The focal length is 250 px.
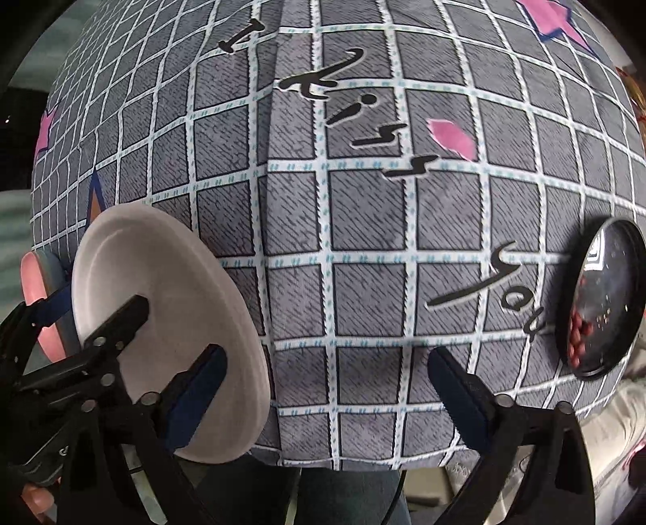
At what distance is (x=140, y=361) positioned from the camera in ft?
0.45

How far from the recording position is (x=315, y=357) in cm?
12.0

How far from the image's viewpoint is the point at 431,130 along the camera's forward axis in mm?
90

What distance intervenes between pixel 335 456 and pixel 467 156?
0.19 m

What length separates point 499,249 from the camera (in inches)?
3.73

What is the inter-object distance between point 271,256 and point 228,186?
44 mm

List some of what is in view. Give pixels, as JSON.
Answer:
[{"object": "black plate", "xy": [602, 299]}]

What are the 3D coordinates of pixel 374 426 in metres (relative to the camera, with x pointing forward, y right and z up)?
(0.124, 0.029, -0.090)

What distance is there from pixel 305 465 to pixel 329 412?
2.39 inches

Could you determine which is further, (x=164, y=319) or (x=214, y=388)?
(x=164, y=319)

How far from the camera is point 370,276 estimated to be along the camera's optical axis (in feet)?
0.36

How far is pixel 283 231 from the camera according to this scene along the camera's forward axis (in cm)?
11.1

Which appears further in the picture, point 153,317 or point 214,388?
point 153,317

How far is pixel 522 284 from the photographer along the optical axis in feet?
0.31

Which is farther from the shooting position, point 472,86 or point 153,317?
point 153,317

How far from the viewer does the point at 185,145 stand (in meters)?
0.12

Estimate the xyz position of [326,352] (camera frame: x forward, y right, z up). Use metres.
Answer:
(0.119, 0.000, -0.039)

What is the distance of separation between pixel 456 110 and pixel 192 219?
148mm
